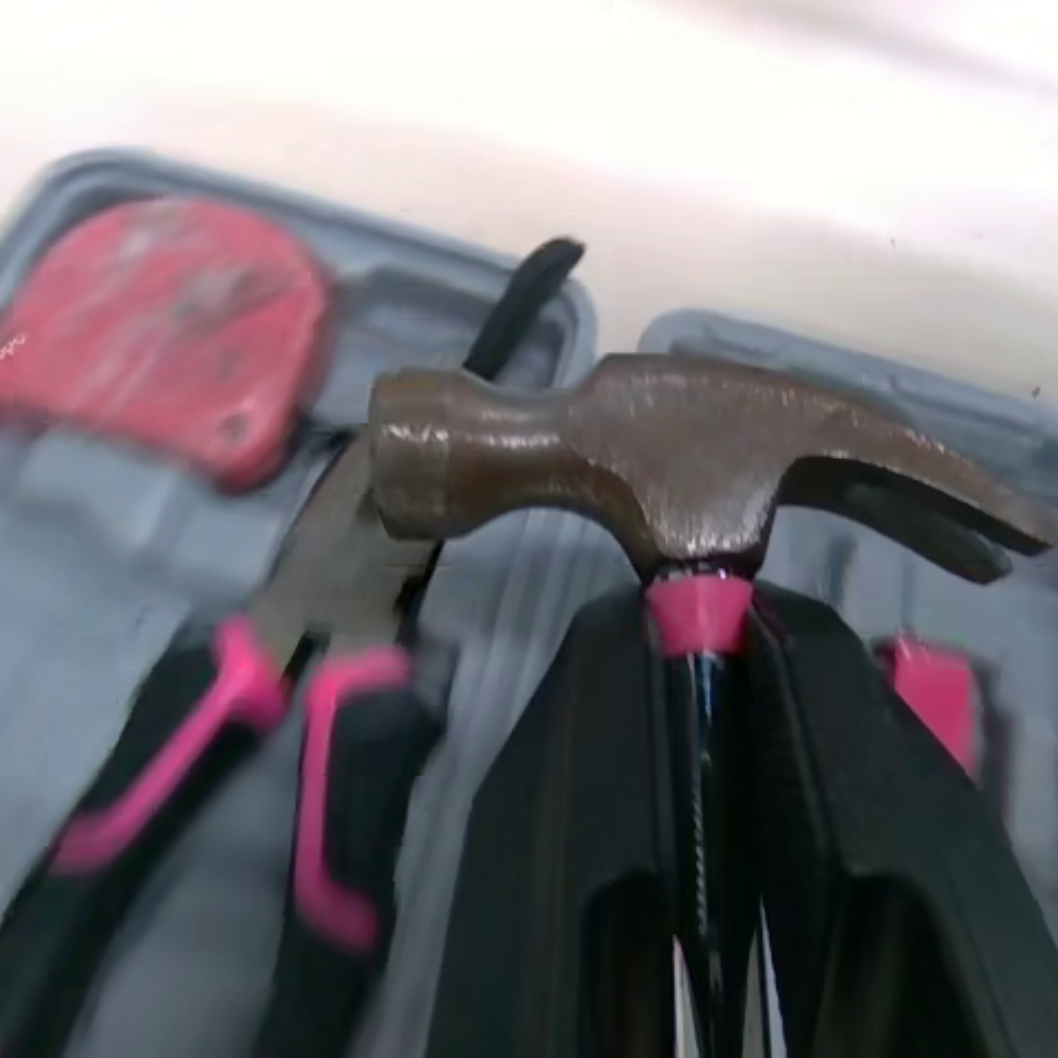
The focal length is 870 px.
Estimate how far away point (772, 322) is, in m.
0.219
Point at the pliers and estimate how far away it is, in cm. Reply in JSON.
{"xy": [272, 717], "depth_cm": 15.0}
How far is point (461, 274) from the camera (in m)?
0.192
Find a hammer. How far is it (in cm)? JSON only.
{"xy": [702, 459], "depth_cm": 9.6}
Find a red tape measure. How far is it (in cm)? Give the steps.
Position in the image: (148, 331)
Edge pixels: (21, 287), (320, 373)
Size in the image = sqrt((320 - 21)^2 + (373 - 287)^2) = 311 px
Actual size ≈ 6.1 cm
Depth = focal length * actual size / size in the image = 870 * 6.1 / 311 = 17.1 cm
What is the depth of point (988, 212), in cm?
25.1
